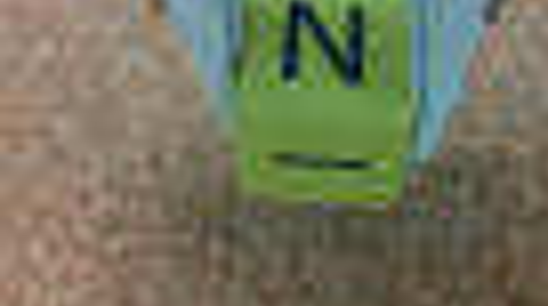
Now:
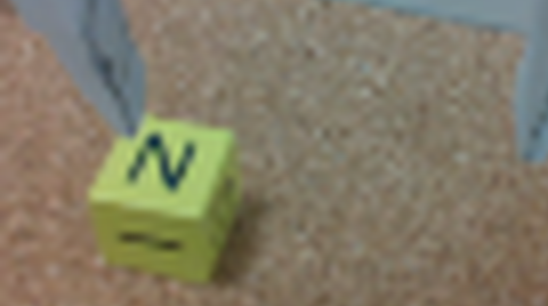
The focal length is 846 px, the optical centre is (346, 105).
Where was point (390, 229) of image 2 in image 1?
out of view
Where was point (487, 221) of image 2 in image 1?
out of view
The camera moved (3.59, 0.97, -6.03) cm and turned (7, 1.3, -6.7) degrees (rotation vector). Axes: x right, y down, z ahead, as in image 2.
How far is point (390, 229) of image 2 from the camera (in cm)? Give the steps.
Same point in image 1: out of view, so can't triangulate
Depth by eye ≈ 28.3 cm
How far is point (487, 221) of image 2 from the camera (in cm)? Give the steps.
Same point in image 1: out of view, so can't triangulate
Depth by eye ≈ 28.7 cm
